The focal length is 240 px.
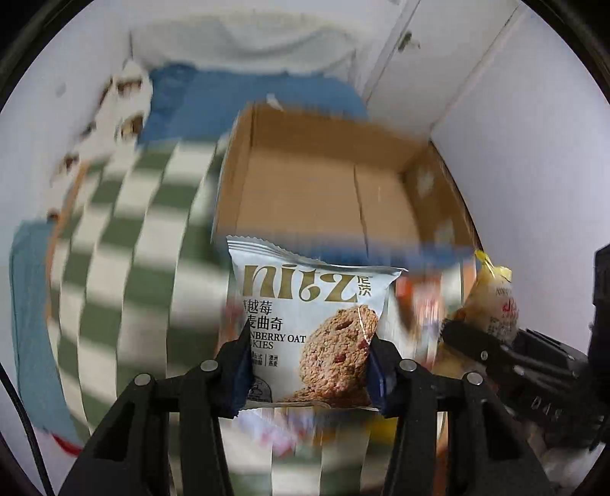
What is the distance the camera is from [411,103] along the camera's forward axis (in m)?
1.589

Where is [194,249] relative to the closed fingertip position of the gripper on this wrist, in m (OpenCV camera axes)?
(-0.164, -0.048, 0.186)

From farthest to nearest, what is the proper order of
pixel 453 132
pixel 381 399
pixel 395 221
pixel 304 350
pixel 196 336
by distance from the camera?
pixel 453 132 > pixel 395 221 > pixel 196 336 > pixel 304 350 > pixel 381 399

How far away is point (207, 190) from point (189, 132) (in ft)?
2.418

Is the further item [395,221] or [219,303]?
[395,221]

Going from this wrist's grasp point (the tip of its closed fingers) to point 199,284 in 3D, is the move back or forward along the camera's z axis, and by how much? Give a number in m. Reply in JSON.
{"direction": "forward", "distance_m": 0.174}

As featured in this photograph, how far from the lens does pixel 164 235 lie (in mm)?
313

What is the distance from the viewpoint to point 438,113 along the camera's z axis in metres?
1.653

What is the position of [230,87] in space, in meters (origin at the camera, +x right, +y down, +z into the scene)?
(-0.419, -0.940, 0.993)

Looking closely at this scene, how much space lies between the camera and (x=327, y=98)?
110.9 cm

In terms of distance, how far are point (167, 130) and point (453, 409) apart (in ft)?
3.920

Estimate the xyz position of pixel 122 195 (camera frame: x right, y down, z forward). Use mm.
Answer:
(-332, -112, 315)

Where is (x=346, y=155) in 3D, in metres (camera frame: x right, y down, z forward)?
(0.076, -0.198, 0.418)

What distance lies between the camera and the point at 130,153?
350 millimetres

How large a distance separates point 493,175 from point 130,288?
2.163 meters

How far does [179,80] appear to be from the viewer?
3.049ft

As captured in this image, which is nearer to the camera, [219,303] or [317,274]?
[317,274]

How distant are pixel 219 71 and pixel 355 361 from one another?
5.280 feet

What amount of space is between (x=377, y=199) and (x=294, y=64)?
1374mm

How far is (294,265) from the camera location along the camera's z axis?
102mm

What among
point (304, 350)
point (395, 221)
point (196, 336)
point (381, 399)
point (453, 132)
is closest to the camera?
point (381, 399)

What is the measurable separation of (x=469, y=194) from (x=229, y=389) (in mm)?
2229

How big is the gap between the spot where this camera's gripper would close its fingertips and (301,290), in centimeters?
3.8

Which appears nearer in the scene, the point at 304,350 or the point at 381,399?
the point at 381,399

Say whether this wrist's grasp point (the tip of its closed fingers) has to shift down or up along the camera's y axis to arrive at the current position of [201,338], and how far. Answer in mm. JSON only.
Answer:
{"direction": "down", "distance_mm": 76}

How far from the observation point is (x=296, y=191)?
378 mm

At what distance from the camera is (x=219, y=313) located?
302 mm
